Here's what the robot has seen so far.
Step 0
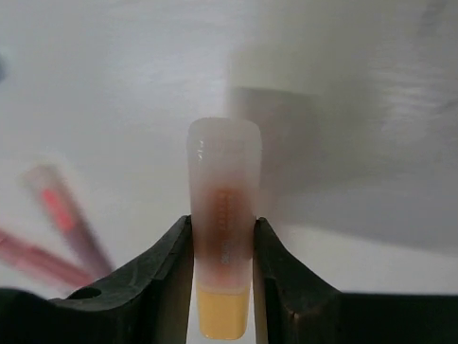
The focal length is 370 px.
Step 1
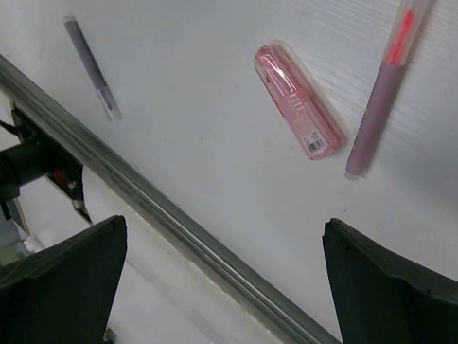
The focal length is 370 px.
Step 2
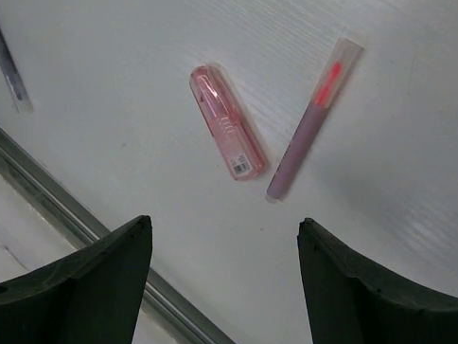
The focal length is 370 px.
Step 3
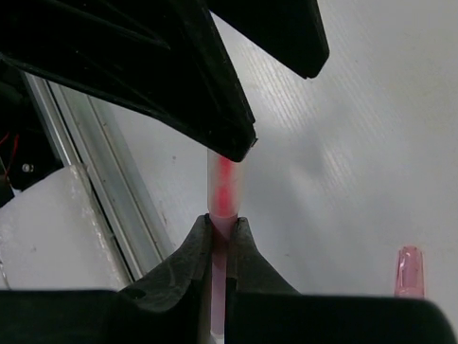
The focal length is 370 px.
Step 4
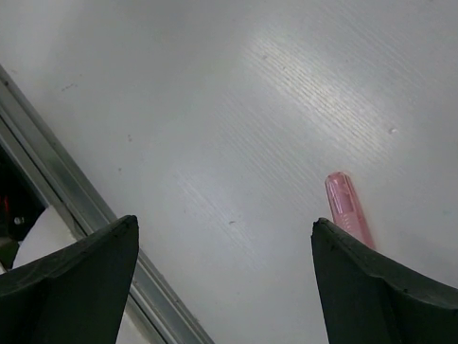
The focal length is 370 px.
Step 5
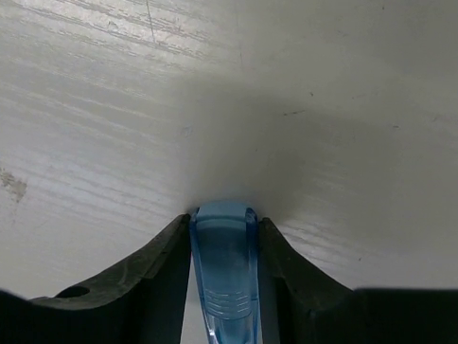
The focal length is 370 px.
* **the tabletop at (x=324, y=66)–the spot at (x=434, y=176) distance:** 60mm.
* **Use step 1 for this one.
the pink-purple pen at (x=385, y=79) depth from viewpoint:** 203mm.
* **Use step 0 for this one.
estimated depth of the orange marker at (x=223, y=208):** 133mm.
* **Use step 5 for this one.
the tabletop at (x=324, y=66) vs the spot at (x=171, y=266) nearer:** The spot at (x=171, y=266).
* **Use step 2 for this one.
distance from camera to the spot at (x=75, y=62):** 329mm.
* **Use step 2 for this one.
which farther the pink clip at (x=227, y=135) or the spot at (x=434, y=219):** The pink clip at (x=227, y=135).
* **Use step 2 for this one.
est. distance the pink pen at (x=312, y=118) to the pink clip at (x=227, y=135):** 62mm.
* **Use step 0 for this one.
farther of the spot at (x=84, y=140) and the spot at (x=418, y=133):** The spot at (x=84, y=140).
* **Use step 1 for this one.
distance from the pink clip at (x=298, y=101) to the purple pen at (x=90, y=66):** 266mm.
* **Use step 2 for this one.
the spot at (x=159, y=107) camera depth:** 299mm.
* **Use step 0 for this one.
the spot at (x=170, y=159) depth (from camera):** 158mm.
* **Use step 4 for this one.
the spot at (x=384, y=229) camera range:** 316mm.
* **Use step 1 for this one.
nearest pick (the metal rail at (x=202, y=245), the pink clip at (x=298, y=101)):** The pink clip.
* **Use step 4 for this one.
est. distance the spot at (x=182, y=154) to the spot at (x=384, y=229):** 220mm.
